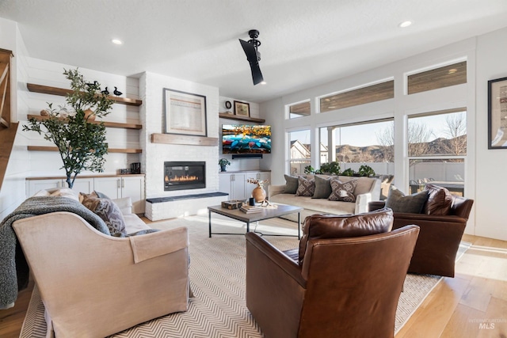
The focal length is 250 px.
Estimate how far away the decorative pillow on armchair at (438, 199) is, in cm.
224.8
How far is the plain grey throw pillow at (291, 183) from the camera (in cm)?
495.3
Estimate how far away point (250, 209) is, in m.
3.297
